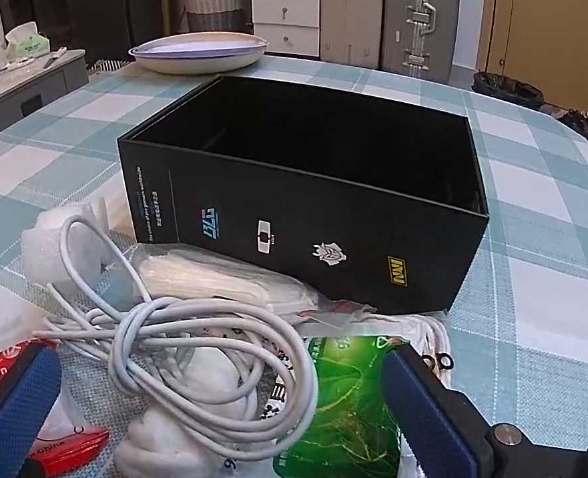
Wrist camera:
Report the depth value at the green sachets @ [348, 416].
12.4 centimeters
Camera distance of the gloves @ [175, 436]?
10.9 centimeters
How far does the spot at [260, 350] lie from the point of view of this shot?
10.5 centimeters
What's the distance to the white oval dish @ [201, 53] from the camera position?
45.3 centimeters
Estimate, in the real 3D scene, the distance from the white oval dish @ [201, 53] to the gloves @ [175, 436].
45.3 centimeters
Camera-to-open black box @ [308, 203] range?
17.4 centimeters
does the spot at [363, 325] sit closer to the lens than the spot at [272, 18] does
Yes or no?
yes
